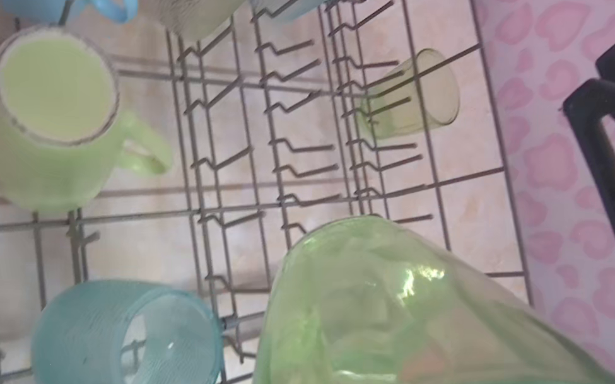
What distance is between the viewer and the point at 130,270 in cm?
32.9

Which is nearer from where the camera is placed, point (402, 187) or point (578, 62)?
point (402, 187)

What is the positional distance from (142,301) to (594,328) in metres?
0.775

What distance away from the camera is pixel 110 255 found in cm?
32.0

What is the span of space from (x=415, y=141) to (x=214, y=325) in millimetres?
466

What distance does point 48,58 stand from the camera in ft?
0.621

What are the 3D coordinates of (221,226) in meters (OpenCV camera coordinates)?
(-0.084, 0.031, 0.390)

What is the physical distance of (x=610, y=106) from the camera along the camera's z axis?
7.67 inches

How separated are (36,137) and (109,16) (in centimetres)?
14.6

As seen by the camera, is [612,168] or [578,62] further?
[578,62]

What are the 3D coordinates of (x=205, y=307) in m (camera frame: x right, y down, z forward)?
(-0.055, 0.057, 0.214)

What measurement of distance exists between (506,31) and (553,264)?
1.288ft

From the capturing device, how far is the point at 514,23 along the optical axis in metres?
0.822

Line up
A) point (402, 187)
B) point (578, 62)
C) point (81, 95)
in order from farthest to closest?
point (578, 62) → point (402, 187) → point (81, 95)

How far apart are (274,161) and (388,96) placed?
15.6 centimetres

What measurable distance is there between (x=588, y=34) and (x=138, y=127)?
0.764m

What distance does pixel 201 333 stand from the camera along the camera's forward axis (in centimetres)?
21.1

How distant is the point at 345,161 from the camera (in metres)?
0.517

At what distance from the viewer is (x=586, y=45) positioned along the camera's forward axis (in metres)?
0.746

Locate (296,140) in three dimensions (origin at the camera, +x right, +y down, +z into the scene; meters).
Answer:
(-0.016, -0.053, 0.474)

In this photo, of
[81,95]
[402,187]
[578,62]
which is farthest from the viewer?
[578,62]

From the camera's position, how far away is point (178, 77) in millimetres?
378

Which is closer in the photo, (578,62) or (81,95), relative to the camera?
(81,95)
